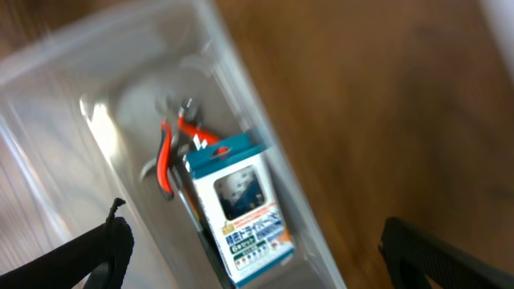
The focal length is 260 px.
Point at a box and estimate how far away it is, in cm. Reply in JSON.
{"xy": [227, 168], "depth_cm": 26.8}
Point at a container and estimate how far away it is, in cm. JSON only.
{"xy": [148, 52], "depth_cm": 29.2}
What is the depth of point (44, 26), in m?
0.281
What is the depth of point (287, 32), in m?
0.303
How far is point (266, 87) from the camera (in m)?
0.306
